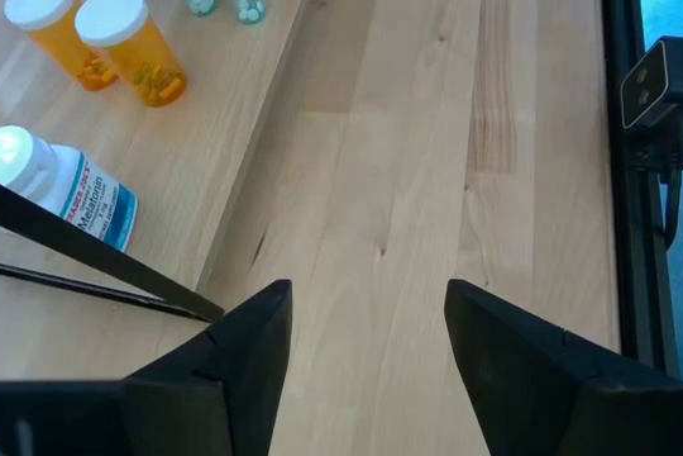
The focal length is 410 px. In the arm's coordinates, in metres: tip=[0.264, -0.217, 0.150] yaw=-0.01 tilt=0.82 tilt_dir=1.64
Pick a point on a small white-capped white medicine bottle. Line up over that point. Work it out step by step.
Small white-capped white medicine bottle: pixel (46, 171)
Where the gripper would land: (370, 380)
Error right in the picture ≈ -0.154 m
Error up in the picture ≈ 0.084 m
Picture right, in the arm's axes = (cos(yaw), sin(yaw)) = (cos(-0.01), sin(-0.01)) = (1.000, -0.010)
Picture up, in the arm's axes = (-sin(yaw), cos(yaw)) = (0.010, 1.000)
Move = error right × picture right + error up × picture up = -0.154 × (1.000, -0.010) + 0.084 × (0.010, 1.000) = (-0.153, 0.086) m
Target = tip + move = (0.264, -0.217) + (-0.153, 0.086) = (0.111, -0.131) m
Distance to move = √((-0.153)² + 0.086²) = 0.176 m
Lined up before the move (within 0.02 m)? 0.176 ≥ 0.02, so no
